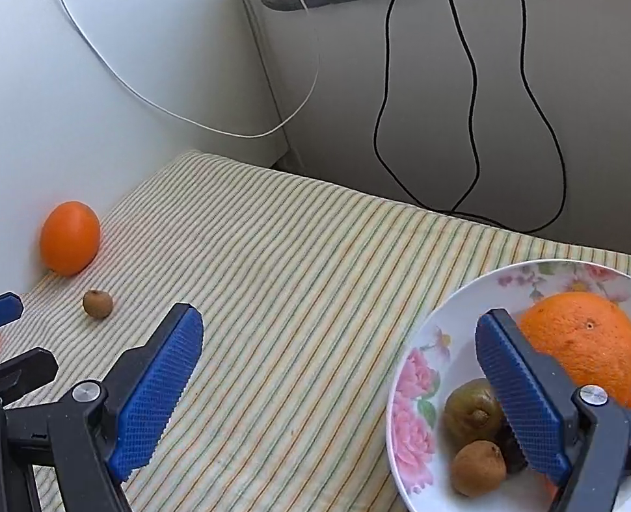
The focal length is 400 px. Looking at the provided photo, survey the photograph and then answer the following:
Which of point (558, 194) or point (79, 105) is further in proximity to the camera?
point (558, 194)

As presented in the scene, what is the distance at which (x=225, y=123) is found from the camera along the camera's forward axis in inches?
20.00

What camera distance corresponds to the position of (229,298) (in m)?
0.29

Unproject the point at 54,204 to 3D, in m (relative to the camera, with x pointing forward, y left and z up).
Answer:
(0.357, 0.278, 0.045)

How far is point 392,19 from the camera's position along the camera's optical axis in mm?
343

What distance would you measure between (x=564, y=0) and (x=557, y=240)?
297 mm

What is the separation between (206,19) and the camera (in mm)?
421

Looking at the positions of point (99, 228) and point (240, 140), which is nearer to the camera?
point (99, 228)

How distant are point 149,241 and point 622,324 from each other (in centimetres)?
37.0

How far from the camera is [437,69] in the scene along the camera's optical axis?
0.35 metres

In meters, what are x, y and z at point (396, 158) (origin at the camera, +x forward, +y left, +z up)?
(0.473, -0.099, 0.119)

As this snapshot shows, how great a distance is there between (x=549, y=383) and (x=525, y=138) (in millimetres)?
363

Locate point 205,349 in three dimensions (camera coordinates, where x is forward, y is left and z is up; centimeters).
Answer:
(26.7, 7.6, -6.7)

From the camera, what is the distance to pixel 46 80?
30.2 cm

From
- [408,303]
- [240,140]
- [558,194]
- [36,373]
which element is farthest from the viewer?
[240,140]

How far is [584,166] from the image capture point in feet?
1.15

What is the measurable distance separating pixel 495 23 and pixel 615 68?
121 millimetres

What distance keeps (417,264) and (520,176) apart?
0.23 meters

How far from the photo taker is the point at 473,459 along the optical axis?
0.492 ft

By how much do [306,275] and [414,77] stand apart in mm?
242

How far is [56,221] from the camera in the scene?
13.05 inches

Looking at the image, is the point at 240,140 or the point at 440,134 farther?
the point at 240,140

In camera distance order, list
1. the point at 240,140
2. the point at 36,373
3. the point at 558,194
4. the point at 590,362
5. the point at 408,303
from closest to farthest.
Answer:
1. the point at 590,362
2. the point at 36,373
3. the point at 408,303
4. the point at 558,194
5. the point at 240,140
